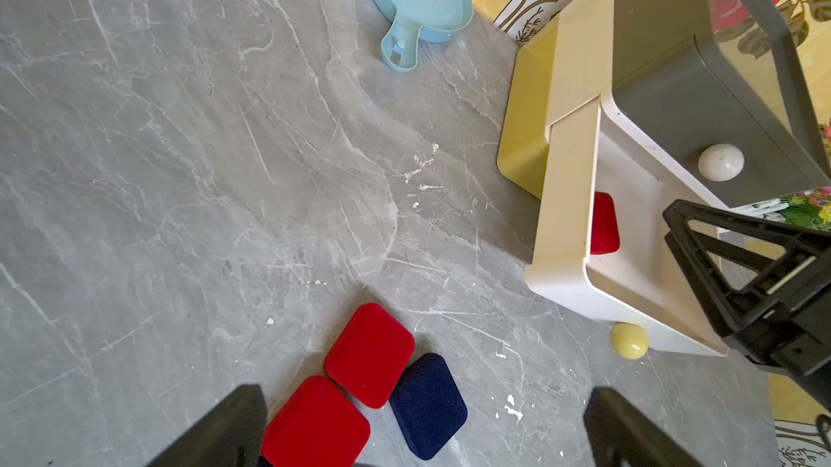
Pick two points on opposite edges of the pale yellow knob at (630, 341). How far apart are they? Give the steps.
Real size ≈ 2.8 cm
Endpoints: (611, 341), (648, 341)
Apparent size = 648 - 611 = 37 px
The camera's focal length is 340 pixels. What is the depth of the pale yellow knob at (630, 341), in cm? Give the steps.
Depth = focal length * real size / apparent size = 340 * 2.8 / 37 = 25.7 cm
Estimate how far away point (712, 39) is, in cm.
22.7
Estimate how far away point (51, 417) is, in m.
0.186
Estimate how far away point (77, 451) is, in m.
0.188
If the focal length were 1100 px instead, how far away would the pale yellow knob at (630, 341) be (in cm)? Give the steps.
Depth = focal length * real size / apparent size = 1100 * 2.8 / 37 = 83.2 cm
